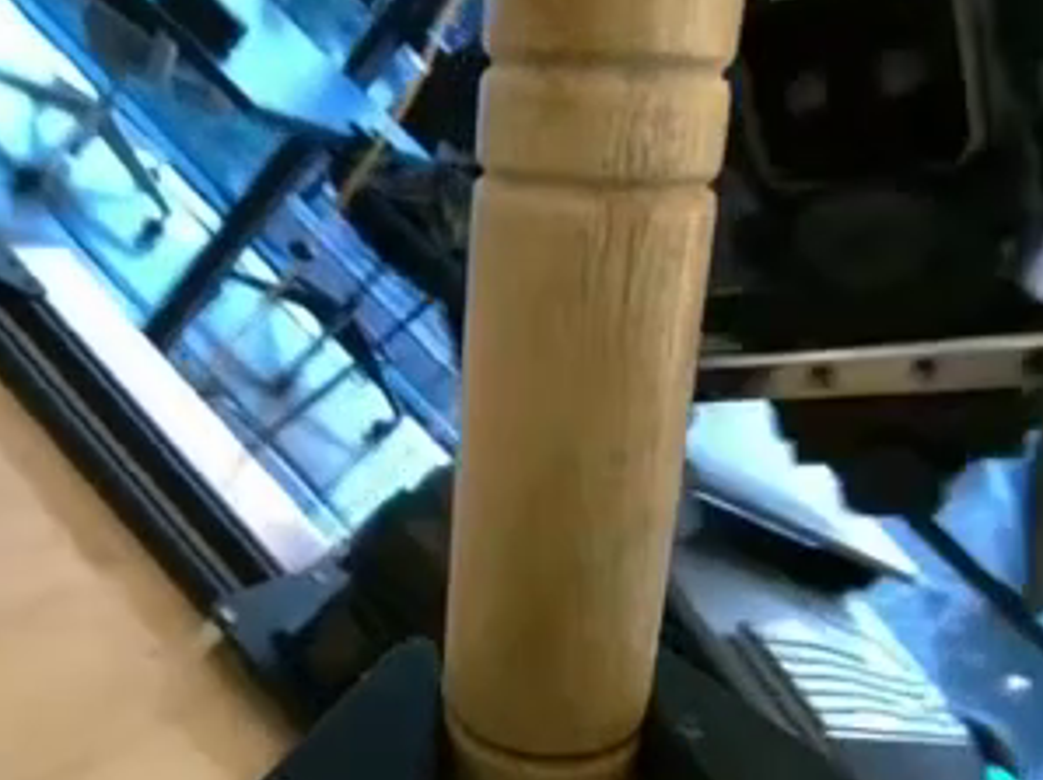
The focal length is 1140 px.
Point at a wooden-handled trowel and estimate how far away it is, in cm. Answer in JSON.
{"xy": [589, 278], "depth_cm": 7.0}
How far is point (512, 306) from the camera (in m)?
0.072
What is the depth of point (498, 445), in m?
0.077
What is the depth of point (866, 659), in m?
1.284
